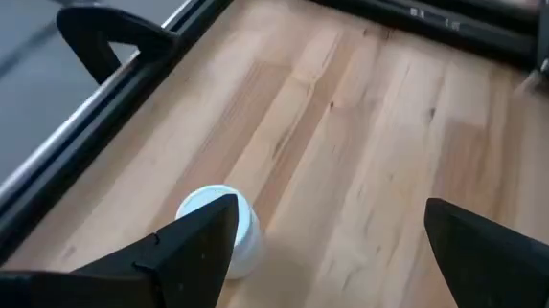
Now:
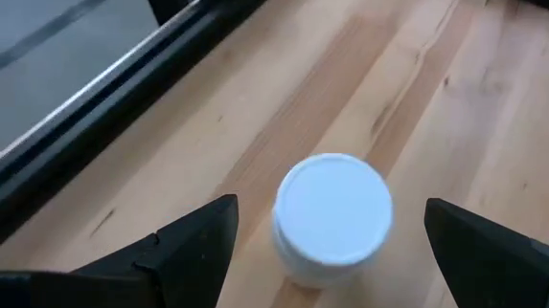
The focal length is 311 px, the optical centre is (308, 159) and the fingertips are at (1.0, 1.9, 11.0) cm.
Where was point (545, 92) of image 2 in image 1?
[408, 102]
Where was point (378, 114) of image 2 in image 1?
[278, 140]
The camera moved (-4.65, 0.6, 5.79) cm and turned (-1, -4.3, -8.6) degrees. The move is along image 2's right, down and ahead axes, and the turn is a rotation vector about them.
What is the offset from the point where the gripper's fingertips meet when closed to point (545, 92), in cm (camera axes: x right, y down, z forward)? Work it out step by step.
Same point in image 1: (408, 102)
Lens distortion: small
Corrected for the turn = (408, 102) rotated by (1, 4.3, 8.6) degrees = (443, 113)
Parallax in x = 443 - 545 = -102 px
Pixels from centre = 443 - 308 = 135 px
Depth = (focal length * move right - pixels from centre * move ahead) / parallax = (311 * (-4.65) - 135 * 5.79) / (-102) = (-1446.15 - 781.65) / (-102) = -2227.8 / (-102) = 21.8 cm
Right of the camera ≈ 16.8 cm
Down from the camera ≈ -4.8 cm
From the fingertips = (right, down, depth) - fingertips = (16.8, -4.8, 21.8) - (1.0, 1.9, 11.0) = (15.8, -6.7, 10.8) cm
Would the fingertips close on that exact spot? no
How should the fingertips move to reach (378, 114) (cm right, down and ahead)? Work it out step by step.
Same point in image 1: (278, 140)
Lens distortion: small
Corrected for the turn = (278, 140) rotated by (1, 4.3, 8.6) degrees = (305, 132)
Parallax in x = 305 - 378 = -73 px
Pixels from centre = 305 - 308 = -3 px
Depth = (focal length * move right - pixels from centre * move ahead) / parallax = (311 * (-4.65) - (-3) * 5.79) / (-73) = (-1446.15 - (-17.37)) / (-73) = -1428.78 / (-73) = 19.6 cm
Right of the camera = (x - centre x) * depth / focal length = (378 - 308) * 19.6 / 311 = 4.4 cm
Down from the camera = (y - centre y) * depth / focal length = (114 - 159) * 19.6 / 311 = -2.8 cm
From the fingertips = (right, down, depth) - fingertips = (4.4, -2.8, 19.6) - (1.0, 1.9, 11.0) = (3.4, -4.7, 8.6) cm
Would the fingertips close on that exact spot? no
